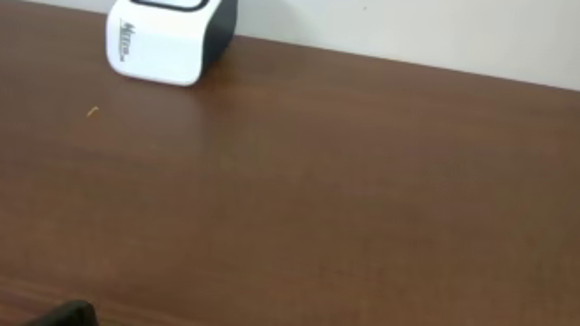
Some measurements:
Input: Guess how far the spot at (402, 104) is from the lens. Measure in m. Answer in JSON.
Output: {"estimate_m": 0.525}
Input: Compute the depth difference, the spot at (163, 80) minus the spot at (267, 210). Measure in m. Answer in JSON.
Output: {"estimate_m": 0.143}
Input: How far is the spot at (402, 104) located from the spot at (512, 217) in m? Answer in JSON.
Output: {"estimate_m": 0.171}
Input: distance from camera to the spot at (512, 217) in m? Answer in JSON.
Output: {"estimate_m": 0.391}
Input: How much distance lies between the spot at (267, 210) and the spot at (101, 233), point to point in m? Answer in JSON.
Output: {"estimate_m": 0.101}
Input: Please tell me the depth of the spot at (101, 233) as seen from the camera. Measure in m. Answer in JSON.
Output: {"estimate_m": 0.370}
